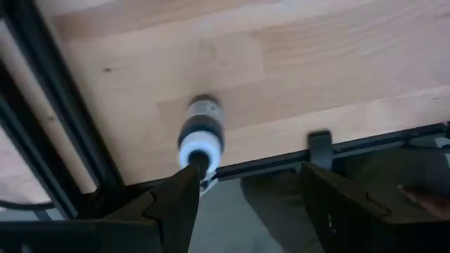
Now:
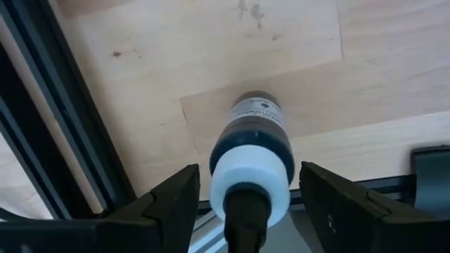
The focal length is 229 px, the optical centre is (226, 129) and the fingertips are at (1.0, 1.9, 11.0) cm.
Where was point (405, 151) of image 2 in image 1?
[304, 135]
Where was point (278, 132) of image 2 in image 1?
[221, 128]
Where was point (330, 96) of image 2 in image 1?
[257, 101]
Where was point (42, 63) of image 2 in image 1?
[48, 75]
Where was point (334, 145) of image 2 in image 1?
[259, 133]
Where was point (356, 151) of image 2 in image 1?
[275, 136]
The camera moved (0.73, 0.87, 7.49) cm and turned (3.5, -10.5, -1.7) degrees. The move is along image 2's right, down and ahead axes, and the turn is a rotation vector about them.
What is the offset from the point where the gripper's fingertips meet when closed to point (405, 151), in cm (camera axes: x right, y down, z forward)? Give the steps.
Same point in image 1: (304, 135)
Lens distortion: small
With the camera's turn undone = (304, 135) rotated by (-3.5, 10.5, 1.7) degrees = (355, 153)
Parallax in x = 355 - 405 = -50 px
Pixels from centre = 355 - 226 = 129 px
Depth = (focal length * move right - pixels from centre * move ahead) / parallax = (229 * 0.73 - 129 * 7.49) / (-50) = (167.17 - 966.21) / (-50) = -799.04 / (-50) = 16.0 cm
Right of the camera: about 12.7 cm
Down from the camera: about 1.6 cm
From the fingertips = (right, down, depth) - fingertips = (12.7, 1.6, 16.0) - (1.0, 1.9, 11.0) = (11.7, -0.3, 5.0) cm
Would closing now pinch that exact spot? no
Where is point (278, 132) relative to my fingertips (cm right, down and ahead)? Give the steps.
Same point in image 1: (221, 128)
Lens distortion: small, but the point shifts too little to triangulate reliably
Depth by eye: about 10.5 cm
Right of the camera = (x - centre x) * depth / focal length = (278 - 226) * 10.5 / 229 = 2.4 cm
Down from the camera = (y - centre y) * depth / focal length = (132 - 129) * 10.5 / 229 = 0.1 cm
From the fingertips = (right, down, depth) - fingertips = (2.4, 0.1, 10.5) - (1.0, 1.9, 11.0) = (1.4, -1.8, -0.5) cm
Would closing now pinch that exact spot? maybe
